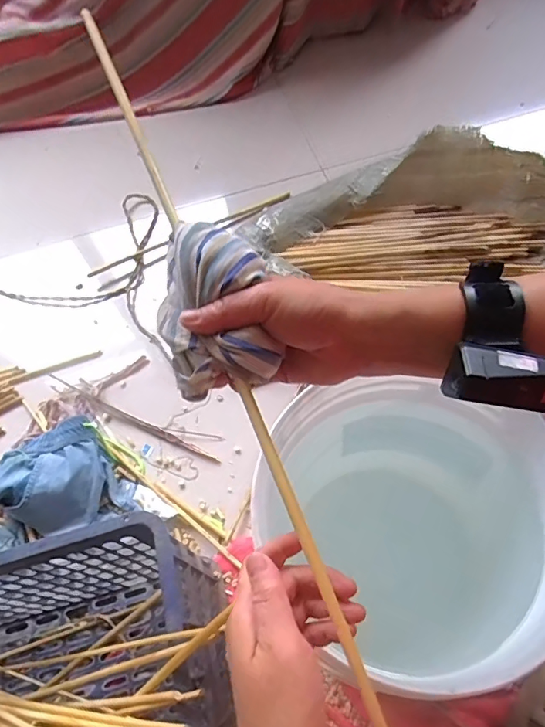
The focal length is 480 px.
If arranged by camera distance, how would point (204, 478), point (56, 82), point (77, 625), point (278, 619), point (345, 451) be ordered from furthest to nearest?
point (56, 82)
point (204, 478)
point (77, 625)
point (345, 451)
point (278, 619)

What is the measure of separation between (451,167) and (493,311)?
89.1 cm

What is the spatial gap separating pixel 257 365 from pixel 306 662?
17.3cm

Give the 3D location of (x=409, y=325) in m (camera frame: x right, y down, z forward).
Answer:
(0.085, -0.023, 0.293)

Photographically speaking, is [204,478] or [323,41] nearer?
[204,478]

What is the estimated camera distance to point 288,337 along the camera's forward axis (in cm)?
30.7

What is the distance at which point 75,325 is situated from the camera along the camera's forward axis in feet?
3.343

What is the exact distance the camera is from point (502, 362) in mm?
267

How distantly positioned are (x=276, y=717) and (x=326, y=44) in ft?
5.498

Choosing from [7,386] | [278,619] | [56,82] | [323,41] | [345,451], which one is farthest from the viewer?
[323,41]

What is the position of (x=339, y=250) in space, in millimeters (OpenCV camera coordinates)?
(135, -220, 960)

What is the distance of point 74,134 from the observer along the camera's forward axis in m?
1.330

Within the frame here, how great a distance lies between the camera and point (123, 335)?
984 millimetres

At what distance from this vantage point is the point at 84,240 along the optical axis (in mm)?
1156

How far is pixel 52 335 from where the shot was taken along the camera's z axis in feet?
3.320

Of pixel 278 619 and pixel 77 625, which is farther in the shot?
pixel 77 625

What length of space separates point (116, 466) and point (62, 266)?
50.0cm

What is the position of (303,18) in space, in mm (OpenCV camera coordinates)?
(89, -917, 1357)

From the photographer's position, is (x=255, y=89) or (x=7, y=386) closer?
(x=7, y=386)

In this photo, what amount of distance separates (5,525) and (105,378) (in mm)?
302

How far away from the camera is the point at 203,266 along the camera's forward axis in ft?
1.023

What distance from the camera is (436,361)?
0.307 meters

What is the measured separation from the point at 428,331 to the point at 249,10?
50.81 inches
